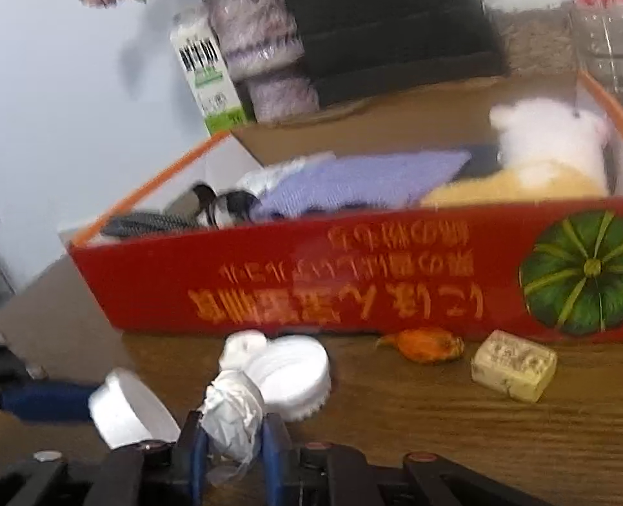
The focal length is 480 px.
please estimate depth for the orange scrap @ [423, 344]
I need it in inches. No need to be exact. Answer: 8 in.
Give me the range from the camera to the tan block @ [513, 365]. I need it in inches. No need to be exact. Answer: 7 in.
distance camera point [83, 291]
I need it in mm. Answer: 404 mm.
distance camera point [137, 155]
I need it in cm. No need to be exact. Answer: 101 cm.
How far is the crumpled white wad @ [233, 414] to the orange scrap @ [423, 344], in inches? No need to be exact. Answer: 4 in.
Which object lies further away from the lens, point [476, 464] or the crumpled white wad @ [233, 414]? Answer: Point [476, 464].
